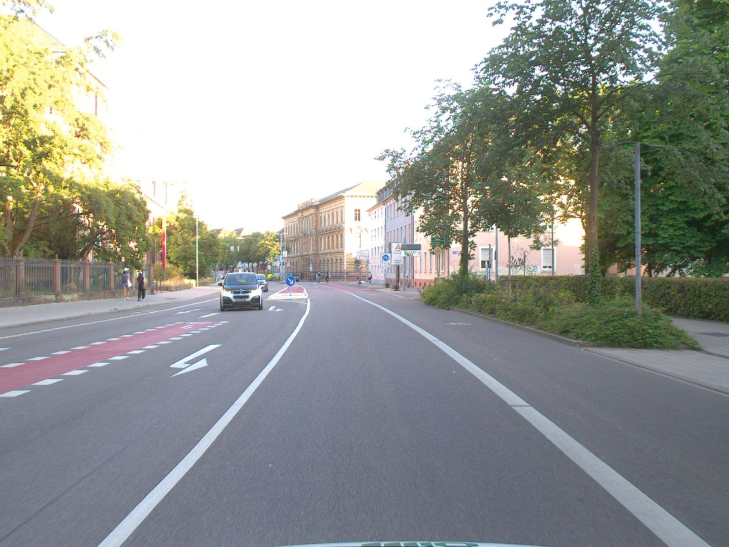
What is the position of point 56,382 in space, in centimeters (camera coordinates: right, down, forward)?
(-446, 150, 1077)

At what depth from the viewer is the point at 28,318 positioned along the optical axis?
27.2m

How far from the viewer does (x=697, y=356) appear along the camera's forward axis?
14.4 meters

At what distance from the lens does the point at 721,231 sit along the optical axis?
29.6 meters

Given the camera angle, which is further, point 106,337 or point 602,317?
point 106,337

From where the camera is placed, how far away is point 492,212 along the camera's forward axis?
90.4 feet

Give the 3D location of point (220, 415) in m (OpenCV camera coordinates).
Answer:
(-1.56, 1.47, 8.04)

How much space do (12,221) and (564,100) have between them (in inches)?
1297

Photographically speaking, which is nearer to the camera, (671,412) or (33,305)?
(671,412)

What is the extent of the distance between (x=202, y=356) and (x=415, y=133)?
79.1 feet

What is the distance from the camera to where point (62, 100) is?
33150 mm

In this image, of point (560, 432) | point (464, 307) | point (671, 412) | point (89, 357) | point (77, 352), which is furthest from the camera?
point (464, 307)

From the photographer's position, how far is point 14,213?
40.9 m

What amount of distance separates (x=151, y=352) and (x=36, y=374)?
10.5 feet

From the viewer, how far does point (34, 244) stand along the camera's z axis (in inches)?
1793

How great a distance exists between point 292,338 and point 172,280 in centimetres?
5413

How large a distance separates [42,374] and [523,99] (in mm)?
12569

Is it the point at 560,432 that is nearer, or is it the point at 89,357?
the point at 560,432

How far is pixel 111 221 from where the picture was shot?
40213 mm

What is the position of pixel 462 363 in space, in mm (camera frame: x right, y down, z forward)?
(1693, 1484, 12683)

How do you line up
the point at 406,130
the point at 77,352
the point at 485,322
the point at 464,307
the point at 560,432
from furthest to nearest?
the point at 406,130 > the point at 464,307 > the point at 485,322 > the point at 77,352 > the point at 560,432

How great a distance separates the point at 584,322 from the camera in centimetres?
1741

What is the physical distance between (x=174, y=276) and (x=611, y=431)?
2550 inches
